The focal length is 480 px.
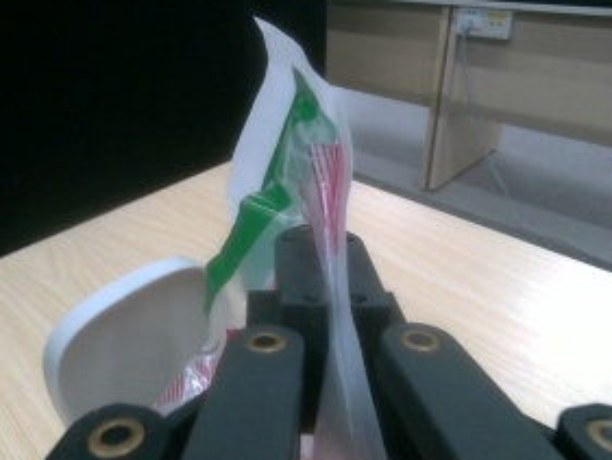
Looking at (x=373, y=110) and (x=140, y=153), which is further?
(x=373, y=110)

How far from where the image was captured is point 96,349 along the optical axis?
156 millimetres

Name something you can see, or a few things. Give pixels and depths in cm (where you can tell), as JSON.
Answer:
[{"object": "green band", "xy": [266, 203]}, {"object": "white lid", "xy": [125, 347], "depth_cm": 16.6}, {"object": "film", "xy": [332, 286]}]

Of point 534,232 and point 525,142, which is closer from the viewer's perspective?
point 534,232

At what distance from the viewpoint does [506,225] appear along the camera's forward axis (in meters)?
1.73

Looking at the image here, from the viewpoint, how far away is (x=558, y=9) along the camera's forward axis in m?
1.28

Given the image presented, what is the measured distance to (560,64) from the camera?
1441mm

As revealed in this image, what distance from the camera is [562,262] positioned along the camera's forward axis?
1.526 feet

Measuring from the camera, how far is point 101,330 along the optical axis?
0.504ft

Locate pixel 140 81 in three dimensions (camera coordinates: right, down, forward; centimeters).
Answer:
(-35.5, -31.8, 99.0)

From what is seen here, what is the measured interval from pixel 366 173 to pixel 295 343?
207.6 centimetres

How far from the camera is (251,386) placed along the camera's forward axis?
0.06 m

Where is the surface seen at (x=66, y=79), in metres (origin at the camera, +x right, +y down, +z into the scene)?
(-0.452, -0.284, 0.858)

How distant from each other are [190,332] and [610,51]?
5.048 ft

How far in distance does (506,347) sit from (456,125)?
160.1 cm

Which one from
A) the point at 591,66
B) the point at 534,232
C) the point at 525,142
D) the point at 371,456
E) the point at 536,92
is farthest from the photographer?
the point at 525,142

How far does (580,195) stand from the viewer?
1.88 meters

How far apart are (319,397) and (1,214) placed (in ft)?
3.10
